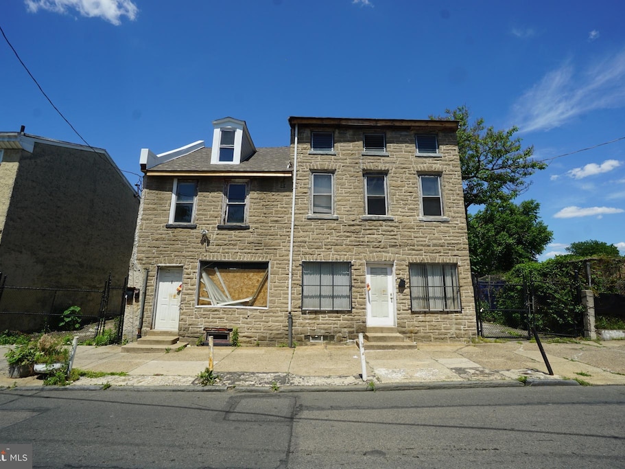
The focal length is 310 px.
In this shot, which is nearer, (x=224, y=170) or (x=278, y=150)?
(x=224, y=170)

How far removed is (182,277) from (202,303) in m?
1.22

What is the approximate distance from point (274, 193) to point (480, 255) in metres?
26.7

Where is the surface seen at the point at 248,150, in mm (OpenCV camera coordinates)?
(-2910, -3808, 14028)

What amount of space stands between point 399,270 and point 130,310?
9.82 meters

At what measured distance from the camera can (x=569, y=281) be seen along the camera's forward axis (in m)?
11.8

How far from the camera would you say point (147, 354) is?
380 inches

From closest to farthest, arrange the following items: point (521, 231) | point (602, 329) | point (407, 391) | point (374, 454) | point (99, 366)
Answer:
point (374, 454) < point (407, 391) < point (99, 366) < point (602, 329) < point (521, 231)

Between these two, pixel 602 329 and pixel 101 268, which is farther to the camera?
pixel 101 268

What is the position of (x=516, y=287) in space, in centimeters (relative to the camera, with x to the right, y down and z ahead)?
(882, 228, 1370)

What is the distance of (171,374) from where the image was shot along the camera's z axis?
7.47 metres

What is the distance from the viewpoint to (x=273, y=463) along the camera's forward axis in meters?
3.69

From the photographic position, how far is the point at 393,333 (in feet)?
35.4

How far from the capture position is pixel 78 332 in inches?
515

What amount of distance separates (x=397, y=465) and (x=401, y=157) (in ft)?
35.9

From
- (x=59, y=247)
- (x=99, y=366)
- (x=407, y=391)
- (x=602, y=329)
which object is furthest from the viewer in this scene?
(x=59, y=247)

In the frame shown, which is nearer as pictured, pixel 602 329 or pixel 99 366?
pixel 99 366

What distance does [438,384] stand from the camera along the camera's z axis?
6.67 m

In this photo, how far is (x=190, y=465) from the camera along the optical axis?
3.58 meters

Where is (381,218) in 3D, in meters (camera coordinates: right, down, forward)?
(2.57, -0.63, 11.80)

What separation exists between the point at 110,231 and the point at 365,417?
1844 centimetres

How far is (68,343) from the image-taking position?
1003 centimetres

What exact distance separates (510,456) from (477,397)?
2386 mm
